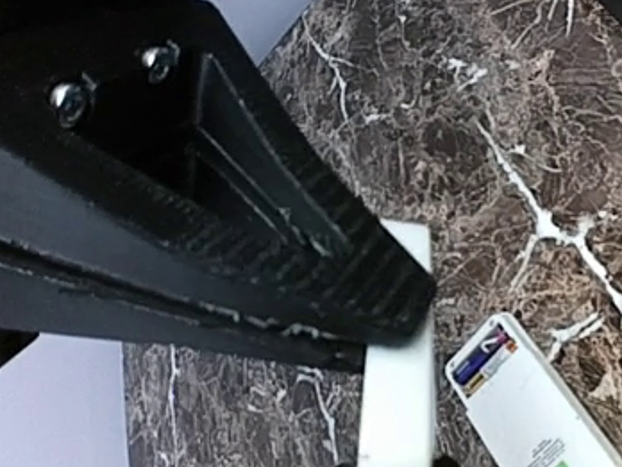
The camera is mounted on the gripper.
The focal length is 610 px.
For the spot at pixel (102, 86) versus the remote control @ (544, 428), the deeper object is the remote control @ (544, 428).
The camera sees the spot at pixel (608, 376) at a depth of two hundred eighty-six millimetres.
The distance between the camera and the spot at pixel (317, 67) comes out to six hundred millimetres.
